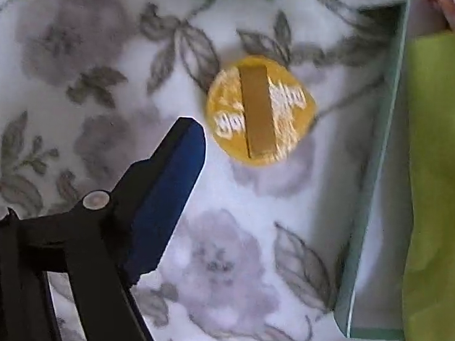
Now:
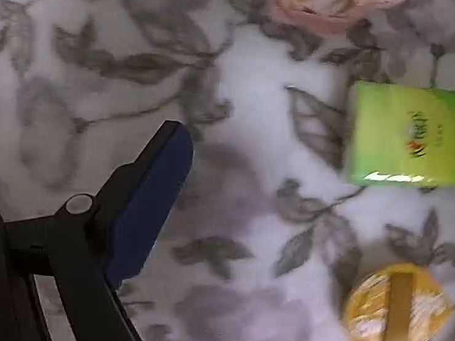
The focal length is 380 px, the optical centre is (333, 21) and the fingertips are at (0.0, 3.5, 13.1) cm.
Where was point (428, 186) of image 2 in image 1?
out of view
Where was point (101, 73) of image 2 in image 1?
out of view
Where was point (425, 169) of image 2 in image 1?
out of view
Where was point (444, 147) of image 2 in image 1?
out of view
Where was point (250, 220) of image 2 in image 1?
[121, 47]
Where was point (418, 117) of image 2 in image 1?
out of view
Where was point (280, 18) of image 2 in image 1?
out of view
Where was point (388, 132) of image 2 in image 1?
out of view
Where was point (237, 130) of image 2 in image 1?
out of view
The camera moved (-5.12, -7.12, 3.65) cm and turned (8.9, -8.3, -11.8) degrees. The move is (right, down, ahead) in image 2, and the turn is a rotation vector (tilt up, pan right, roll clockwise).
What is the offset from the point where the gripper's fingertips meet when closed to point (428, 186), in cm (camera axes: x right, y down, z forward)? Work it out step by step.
Same point in image 1: out of view, so can't triangulate
Depth by eye ≈ 15.9 cm
Right of the camera ≈ 4.4 cm
Down from the camera ≈ 7.6 cm
Offset = (right, down, depth) - fingertips = (4.4, 7.6, 15.9) - (0.0, 3.5, 13.1) = (4.4, 4.1, 2.8) cm
Is that point where the fingertips would close? no
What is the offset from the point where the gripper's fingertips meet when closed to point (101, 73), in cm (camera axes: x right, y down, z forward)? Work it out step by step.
Same point in image 1: out of view, so can't triangulate
Depth by eye ≈ 17.1 cm
Right of the camera ≈ -12.2 cm
Down from the camera ≈ 2.7 cm
Offset = (right, down, depth) - fingertips = (-12.2, 2.7, 17.1) - (0.0, 3.5, 13.1) = (-12.2, -0.8, 4.0) cm
Is that point where the fingertips would close? no
